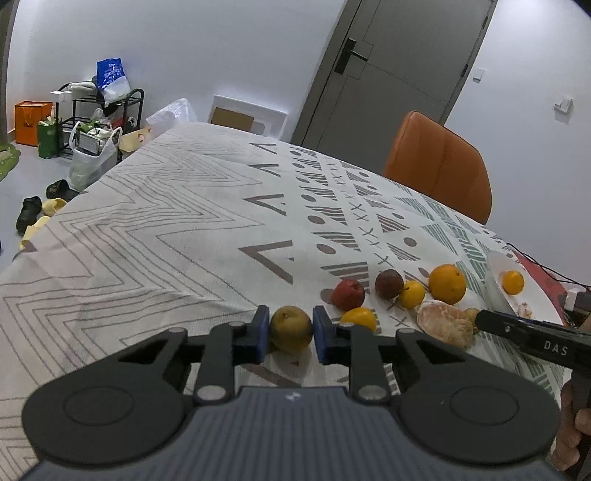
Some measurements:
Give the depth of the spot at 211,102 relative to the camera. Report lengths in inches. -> I'd estimate 55.9 inches.
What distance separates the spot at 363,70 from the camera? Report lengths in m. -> The camera is 1.313 metres from the spot at 363,70.
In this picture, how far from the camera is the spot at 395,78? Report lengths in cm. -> The spot at 395,78 sits about 133.2 centimetres away.
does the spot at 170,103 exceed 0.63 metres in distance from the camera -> Yes
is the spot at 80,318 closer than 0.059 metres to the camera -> No
